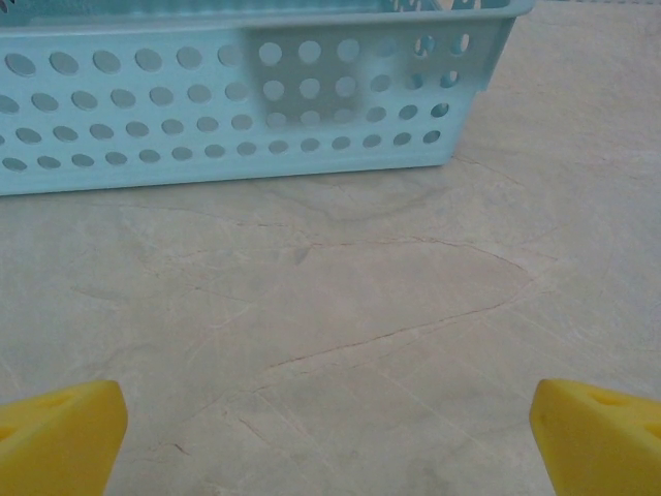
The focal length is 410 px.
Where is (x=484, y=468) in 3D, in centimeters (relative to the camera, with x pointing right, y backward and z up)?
(5.3, -13.2, -7.2)

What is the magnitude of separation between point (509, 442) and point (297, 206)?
5.18 inches

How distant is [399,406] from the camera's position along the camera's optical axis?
14.4cm

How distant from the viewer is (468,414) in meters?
0.142

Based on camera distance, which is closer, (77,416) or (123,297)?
(77,416)

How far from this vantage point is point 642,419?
0.230 ft

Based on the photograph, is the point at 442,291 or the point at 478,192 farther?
the point at 478,192

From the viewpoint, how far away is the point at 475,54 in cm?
16.0

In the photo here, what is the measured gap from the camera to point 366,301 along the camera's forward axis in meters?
0.169

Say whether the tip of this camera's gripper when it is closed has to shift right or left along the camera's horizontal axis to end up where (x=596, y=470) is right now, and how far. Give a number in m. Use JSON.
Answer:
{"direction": "right", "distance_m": 0.049}

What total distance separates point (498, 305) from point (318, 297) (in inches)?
2.95

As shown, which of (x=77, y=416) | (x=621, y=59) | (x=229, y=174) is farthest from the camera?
(x=621, y=59)

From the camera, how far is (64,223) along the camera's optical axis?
0.191 m

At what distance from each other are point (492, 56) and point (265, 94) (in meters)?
0.092

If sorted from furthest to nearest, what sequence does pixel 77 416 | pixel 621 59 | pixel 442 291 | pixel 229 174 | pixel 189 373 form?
pixel 621 59 > pixel 229 174 > pixel 442 291 > pixel 189 373 > pixel 77 416

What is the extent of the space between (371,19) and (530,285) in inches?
4.92

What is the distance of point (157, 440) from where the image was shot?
135 mm

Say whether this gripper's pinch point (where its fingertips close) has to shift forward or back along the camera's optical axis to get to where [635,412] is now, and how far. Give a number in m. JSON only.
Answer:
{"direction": "back", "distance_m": 0.021}

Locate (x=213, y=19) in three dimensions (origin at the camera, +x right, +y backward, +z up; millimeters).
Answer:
(-86, -309, 177)

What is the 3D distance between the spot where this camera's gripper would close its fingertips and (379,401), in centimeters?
5.8

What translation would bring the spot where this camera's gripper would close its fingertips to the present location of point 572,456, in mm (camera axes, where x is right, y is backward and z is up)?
(48, 13, -6)

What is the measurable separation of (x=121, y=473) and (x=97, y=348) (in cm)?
4.8

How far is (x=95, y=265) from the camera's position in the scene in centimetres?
17.7

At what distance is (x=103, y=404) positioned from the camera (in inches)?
3.37

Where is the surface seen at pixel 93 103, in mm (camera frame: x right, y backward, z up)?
(-91, -158, 57)

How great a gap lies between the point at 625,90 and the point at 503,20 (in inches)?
6.92
